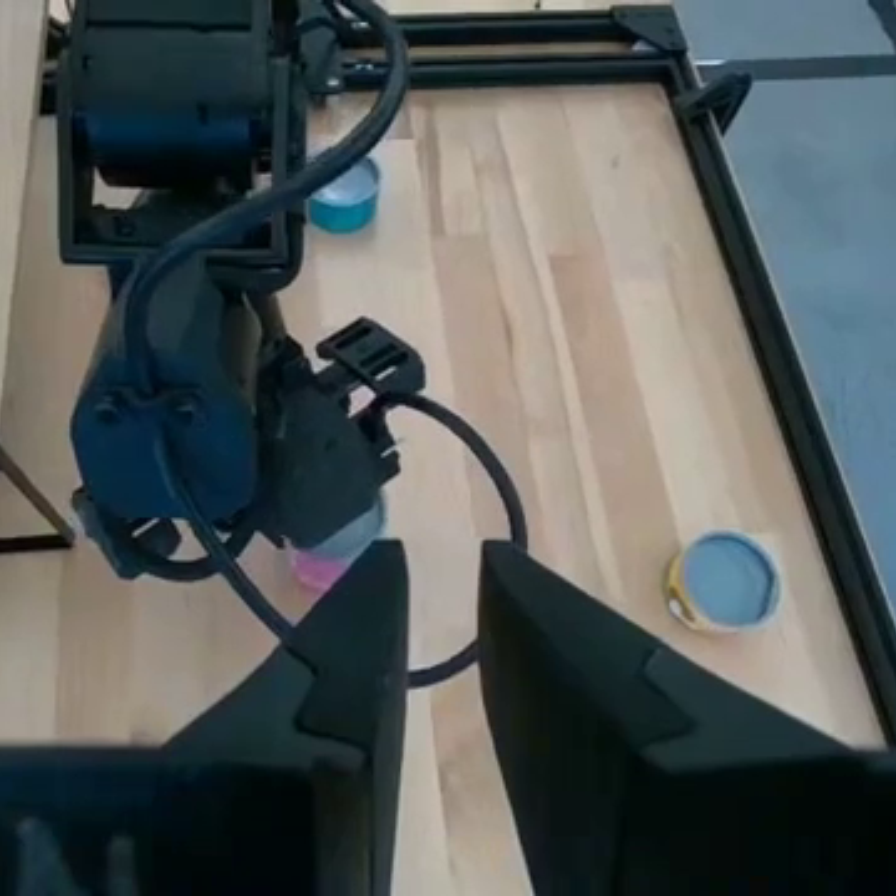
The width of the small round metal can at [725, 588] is 7 centimetres.
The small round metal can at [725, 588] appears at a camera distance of 52 centimetres.
